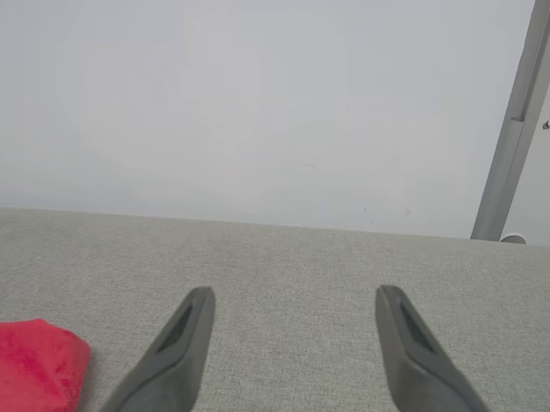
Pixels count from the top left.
Please tell me the depth of the surface at 226,196 as seen from the camera. Answer in inches.
Answer:
25.7 inches
What is the distance between the camera and the surface at 281,392 in inches?
Answer:
9.7 inches
Find the distance between the surface at 4,275 and the camera. Answer in inches.
Answer:
14.3 inches
am i right that the surface at 145,301 is further from camera than the surface at 93,68
Reply YES or NO.
Answer:
NO
Work out whether the surface at 129,336 or the surface at 67,260 is the more distant one.
Answer:
The surface at 67,260
In the actual world, the surface at 4,275 is how far from the surface at 226,196 in inches?
Answer:
13.6 inches
